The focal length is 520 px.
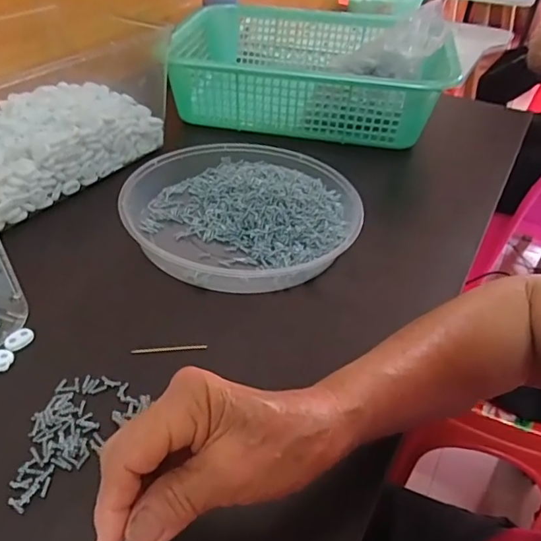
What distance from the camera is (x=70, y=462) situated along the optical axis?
1.072 feet

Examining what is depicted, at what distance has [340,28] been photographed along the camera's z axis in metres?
0.850

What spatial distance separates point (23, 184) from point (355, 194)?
1.102 feet

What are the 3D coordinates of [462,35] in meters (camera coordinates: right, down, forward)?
(0.548, -0.678, 1.552)

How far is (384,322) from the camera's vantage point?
48.6 cm

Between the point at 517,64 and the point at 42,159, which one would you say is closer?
the point at 42,159

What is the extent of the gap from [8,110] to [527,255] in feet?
5.583

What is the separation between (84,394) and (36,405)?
3.4 cm

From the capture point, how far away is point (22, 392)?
1.203 ft

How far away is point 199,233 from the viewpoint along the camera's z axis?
52.6 centimetres

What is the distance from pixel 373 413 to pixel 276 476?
0.219 feet

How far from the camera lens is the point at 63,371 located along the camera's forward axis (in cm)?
38.9

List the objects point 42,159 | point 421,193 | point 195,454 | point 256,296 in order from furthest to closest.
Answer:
point 421,193, point 42,159, point 256,296, point 195,454

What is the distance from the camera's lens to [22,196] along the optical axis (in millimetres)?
511

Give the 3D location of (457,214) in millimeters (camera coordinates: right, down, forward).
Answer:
(310, -95, 904)

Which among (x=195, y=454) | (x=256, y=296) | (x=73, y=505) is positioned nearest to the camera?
(x=195, y=454)

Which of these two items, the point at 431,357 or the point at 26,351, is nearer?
the point at 431,357

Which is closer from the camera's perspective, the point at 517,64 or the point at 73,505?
the point at 73,505

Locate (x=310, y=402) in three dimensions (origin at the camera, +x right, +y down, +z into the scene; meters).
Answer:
(0.019, 0.065, 0.260)

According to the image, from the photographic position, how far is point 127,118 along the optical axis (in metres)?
0.604

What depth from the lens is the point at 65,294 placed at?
0.438 m

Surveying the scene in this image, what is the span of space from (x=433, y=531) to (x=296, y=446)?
37.4cm

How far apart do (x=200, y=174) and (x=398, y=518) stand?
16.69 inches
